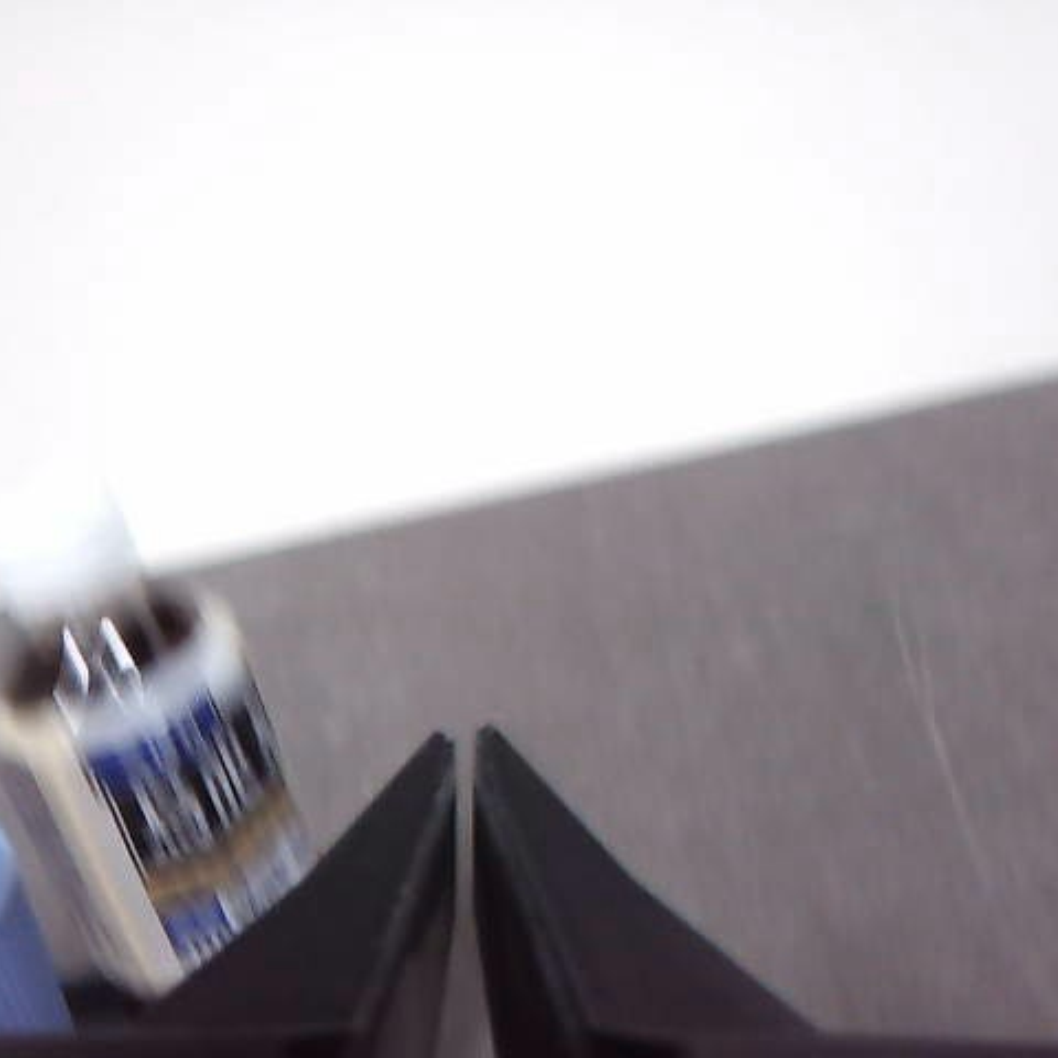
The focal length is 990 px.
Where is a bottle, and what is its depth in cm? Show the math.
Pixel: (124, 721)
Edges: (3, 779), (251, 675)
Apparent span = √((251 − 3)² + (779 − 675)²) = 269 px
True span ≈ 6.2 cm
Distance from the camera = focal length × true span ÷ apparent span = 990 × 6.2 ÷ 269 = 22.8 cm
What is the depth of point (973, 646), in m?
0.445
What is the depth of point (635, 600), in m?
0.550
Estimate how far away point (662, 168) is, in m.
0.651
